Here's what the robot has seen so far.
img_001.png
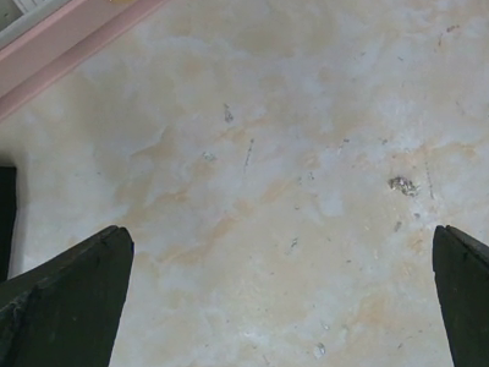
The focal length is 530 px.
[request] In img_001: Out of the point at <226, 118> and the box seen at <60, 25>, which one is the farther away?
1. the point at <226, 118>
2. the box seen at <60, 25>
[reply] 1
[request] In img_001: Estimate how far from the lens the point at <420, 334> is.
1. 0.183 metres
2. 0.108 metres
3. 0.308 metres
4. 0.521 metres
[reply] 3
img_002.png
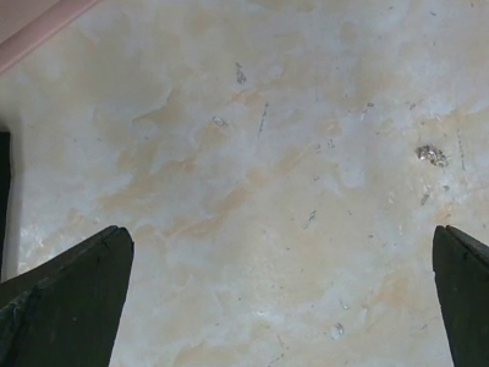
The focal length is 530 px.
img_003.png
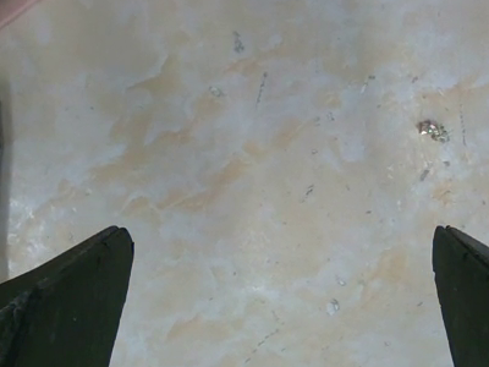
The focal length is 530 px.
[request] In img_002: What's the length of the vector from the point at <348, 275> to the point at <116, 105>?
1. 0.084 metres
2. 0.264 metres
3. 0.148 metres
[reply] 3
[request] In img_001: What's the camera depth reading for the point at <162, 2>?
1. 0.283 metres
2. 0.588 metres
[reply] 1
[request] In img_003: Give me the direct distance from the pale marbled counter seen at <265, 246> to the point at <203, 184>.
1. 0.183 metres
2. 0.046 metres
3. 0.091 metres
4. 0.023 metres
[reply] 2
